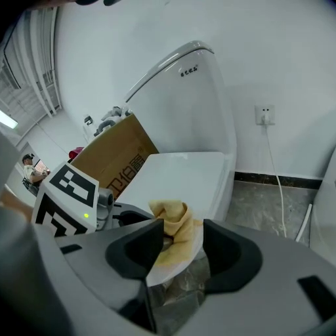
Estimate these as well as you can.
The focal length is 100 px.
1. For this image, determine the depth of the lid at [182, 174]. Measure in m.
It's 0.289 m away.
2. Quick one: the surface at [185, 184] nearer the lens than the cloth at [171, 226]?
No.
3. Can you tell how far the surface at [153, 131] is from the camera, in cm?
About 42.5 cm.
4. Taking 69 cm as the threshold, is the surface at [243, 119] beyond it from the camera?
No.
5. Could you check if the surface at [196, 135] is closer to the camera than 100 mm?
No.
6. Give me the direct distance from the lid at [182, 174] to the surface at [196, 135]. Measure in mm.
That's roughly 136 mm.
